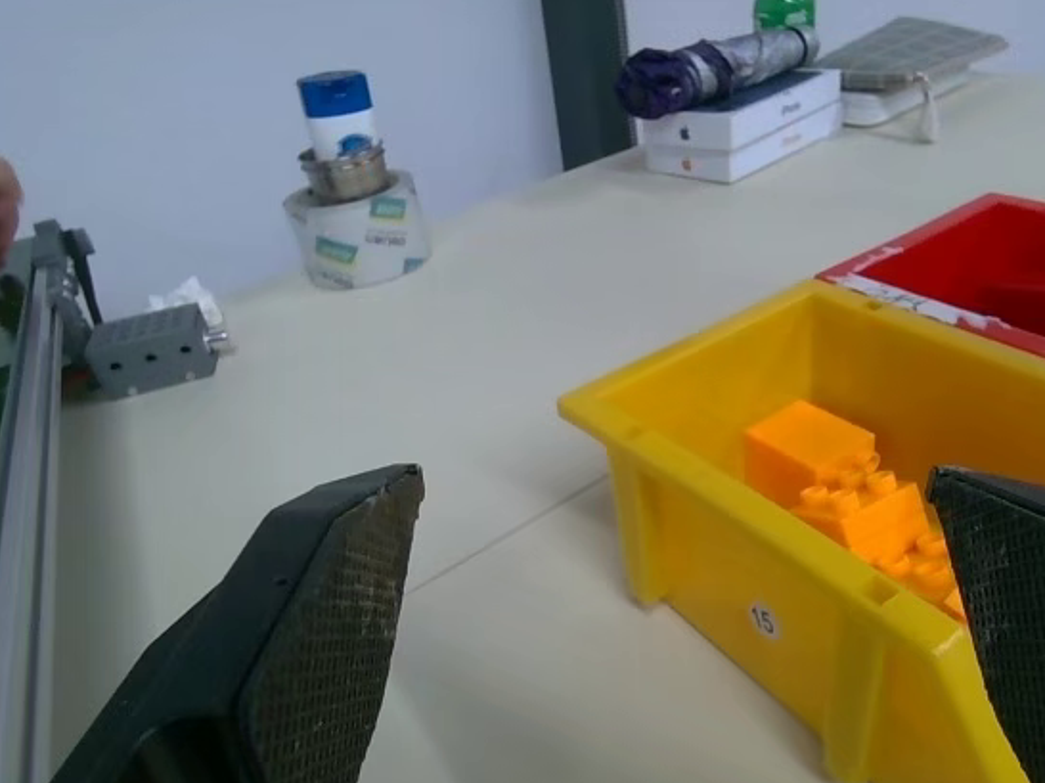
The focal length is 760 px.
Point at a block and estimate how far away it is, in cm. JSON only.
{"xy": [804, 445], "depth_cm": 27.8}
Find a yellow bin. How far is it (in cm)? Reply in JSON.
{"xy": [877, 669], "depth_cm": 17.1}
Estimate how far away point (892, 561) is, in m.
0.229
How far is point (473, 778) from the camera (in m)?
0.218
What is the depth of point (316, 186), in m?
0.525
